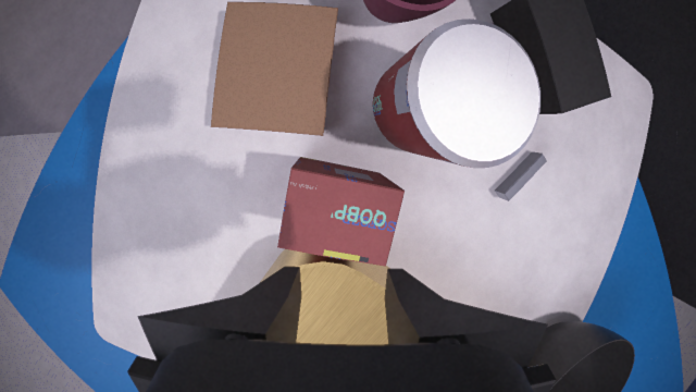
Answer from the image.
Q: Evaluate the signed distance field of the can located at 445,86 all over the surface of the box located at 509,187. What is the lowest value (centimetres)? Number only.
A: 6.0
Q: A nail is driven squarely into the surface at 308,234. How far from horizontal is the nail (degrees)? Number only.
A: 90
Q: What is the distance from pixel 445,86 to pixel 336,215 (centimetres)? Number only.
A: 8.6
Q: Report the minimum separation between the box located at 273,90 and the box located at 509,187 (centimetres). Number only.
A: 15.1
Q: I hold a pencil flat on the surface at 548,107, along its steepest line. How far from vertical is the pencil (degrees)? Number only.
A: 0
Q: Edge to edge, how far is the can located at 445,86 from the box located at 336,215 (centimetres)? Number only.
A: 2.3
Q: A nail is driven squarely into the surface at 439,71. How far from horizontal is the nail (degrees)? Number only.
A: 90
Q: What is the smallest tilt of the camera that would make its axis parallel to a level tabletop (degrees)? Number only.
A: 78
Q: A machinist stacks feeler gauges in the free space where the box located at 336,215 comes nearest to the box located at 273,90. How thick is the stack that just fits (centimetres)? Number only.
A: 1.7
